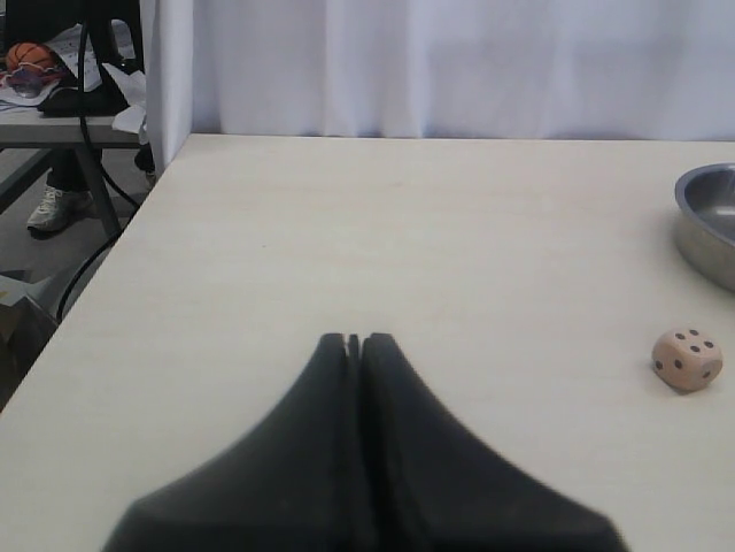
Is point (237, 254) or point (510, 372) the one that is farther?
point (237, 254)

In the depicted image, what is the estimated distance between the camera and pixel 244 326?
1.347ft

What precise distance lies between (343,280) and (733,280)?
287mm

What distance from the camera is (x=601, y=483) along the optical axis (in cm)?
29.5

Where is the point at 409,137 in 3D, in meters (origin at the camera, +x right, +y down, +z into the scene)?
(0.053, -0.136, 0.681)

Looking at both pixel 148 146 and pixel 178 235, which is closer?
pixel 178 235

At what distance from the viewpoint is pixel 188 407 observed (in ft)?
1.15

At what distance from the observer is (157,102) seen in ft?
2.10

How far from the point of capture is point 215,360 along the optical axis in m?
0.38

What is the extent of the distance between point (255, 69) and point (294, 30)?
0.216ft

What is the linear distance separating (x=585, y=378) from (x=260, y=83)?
48.7 centimetres

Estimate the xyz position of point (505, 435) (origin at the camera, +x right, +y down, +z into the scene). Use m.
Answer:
(0.080, 0.105, 0.322)

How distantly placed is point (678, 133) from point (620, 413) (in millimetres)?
453

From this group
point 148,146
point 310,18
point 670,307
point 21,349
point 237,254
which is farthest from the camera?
point 21,349

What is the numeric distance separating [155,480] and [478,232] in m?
0.32

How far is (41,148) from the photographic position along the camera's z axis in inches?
33.69

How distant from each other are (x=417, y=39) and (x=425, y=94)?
6.4 cm

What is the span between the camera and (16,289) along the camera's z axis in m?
0.87

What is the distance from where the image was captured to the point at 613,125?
0.67 metres

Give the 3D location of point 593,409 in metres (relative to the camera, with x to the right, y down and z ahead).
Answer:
(0.134, 0.094, 0.336)

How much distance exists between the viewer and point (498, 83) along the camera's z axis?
645mm

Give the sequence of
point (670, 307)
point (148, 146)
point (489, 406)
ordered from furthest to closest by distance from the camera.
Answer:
1. point (148, 146)
2. point (670, 307)
3. point (489, 406)

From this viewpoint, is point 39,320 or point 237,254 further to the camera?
point 39,320
